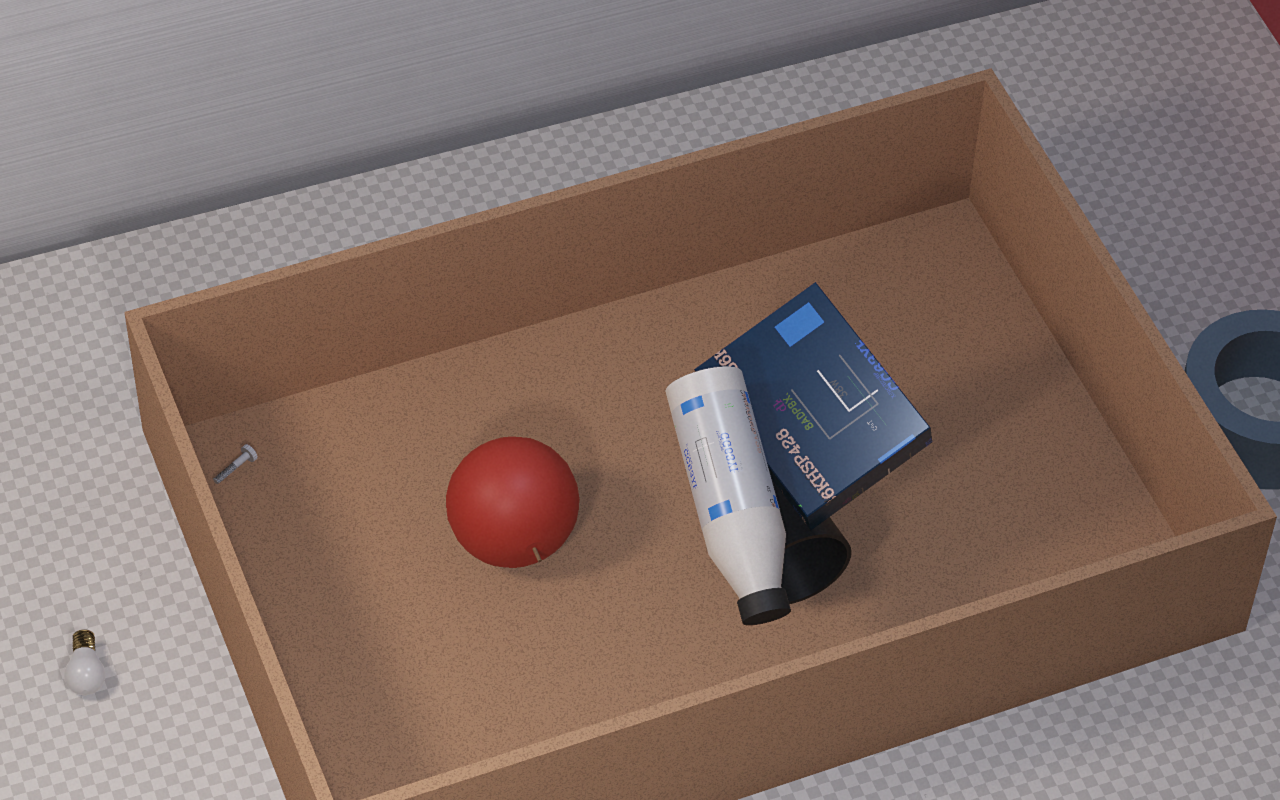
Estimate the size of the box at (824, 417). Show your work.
Physical span: about 12.3 cm
Edges: (757, 324), (873, 484)
Span in the image = sqrt((873 - 757)^2 + (484 - 324)^2) = 198 px
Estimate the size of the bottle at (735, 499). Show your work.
Physical span: about 15.7 cm
Edges: (701, 370), (767, 621)
Span in the image = sqrt((767 - 701)^2 + (621 - 370)^2) = 260 px
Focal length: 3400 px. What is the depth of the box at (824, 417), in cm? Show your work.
Distance = focal length * physical span / span in the image = 3400 * 12.3 / 198 = 211.2 cm
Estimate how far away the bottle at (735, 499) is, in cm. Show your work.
Distance = focal length * physical span / span in the image = 3400 * 15.7 / 260 = 205.3 cm
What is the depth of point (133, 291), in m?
2.30
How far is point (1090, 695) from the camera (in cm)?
210.6
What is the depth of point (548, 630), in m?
2.12
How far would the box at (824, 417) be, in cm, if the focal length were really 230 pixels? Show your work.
Distance = focal length * physical span / span in the image = 230 * 12.3 / 198 = 14.3 cm
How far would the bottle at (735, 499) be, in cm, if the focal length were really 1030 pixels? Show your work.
Distance = focal length * physical span / span in the image = 1030 * 15.7 / 260 = 62.2 cm
